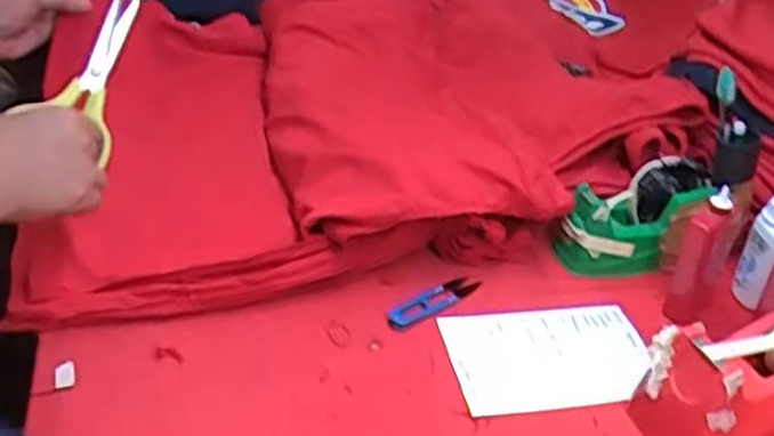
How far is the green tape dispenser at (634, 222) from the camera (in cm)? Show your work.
Endpoints: (551, 246), (717, 190)
True size ≈ 16.2 cm
Apparent size = √((717 − 551)² + (246 − 190)²) = 175 px
Focal length ≈ 830 px
Distance = focal length × true size / apparent size = 830 × 16.2 / 175 = 76.8 cm
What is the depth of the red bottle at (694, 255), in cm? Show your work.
Endpoints: (722, 186), (684, 324)
True size ≈ 12.1 cm
Apparent size = √((722 − 684)² + (324 − 186)²) = 143 px
Distance = focal length × true size / apparent size = 830 × 12.1 / 143 = 70.2 cm
